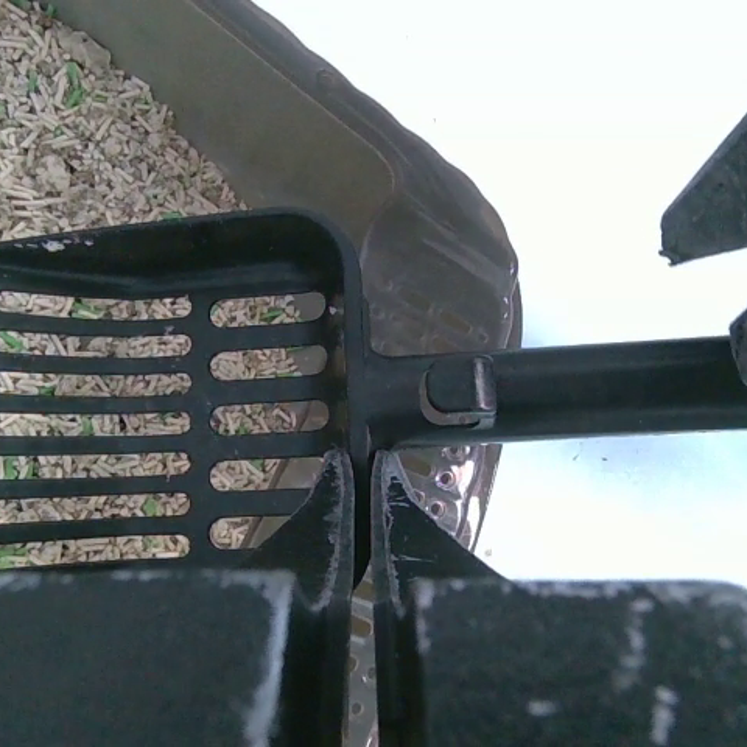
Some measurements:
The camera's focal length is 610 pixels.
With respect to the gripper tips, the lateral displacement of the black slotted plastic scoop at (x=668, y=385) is 0.07 meters to the right.
